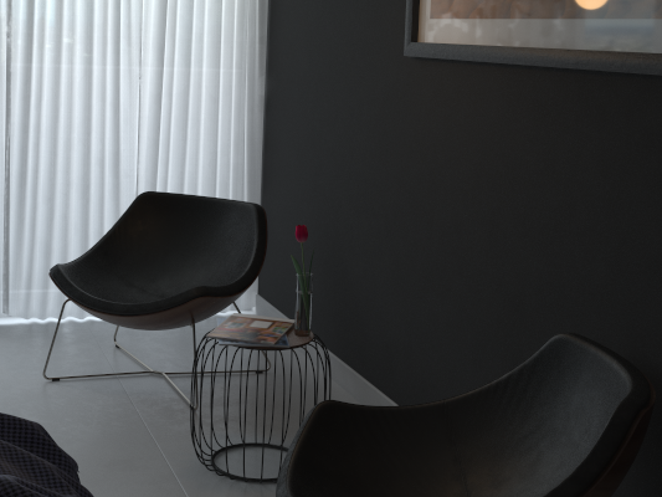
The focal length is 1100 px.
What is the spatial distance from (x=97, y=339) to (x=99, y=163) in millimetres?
827

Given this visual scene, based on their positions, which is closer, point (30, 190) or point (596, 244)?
point (596, 244)

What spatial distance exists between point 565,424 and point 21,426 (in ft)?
4.19

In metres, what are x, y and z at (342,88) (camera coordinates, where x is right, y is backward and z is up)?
(0.05, -4.40, 0.64)

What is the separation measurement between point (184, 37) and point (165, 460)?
225cm

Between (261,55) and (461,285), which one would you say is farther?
(261,55)

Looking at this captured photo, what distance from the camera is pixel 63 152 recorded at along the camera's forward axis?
198 inches

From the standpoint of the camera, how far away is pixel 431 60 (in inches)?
144

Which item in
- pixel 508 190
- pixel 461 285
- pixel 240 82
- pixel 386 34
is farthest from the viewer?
pixel 240 82

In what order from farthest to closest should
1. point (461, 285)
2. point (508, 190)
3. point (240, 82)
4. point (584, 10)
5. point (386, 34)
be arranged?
point (240, 82)
point (386, 34)
point (461, 285)
point (508, 190)
point (584, 10)

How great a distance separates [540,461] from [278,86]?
2.84 meters

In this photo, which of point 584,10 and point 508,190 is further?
point 508,190

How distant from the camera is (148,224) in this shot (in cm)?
470

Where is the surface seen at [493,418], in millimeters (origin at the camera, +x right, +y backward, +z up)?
(406, -2853, -422)

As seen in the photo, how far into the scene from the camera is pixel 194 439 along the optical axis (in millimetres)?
3549

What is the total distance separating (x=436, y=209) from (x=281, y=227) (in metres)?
1.59

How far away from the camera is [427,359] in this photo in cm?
376

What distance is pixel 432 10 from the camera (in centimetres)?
362

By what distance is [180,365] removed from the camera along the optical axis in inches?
182

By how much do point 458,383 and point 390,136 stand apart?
3.10 ft

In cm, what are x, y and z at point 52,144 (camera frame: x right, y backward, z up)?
(-128, -496, 47)

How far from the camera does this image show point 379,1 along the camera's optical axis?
159 inches

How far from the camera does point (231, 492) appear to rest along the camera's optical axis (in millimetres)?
3413
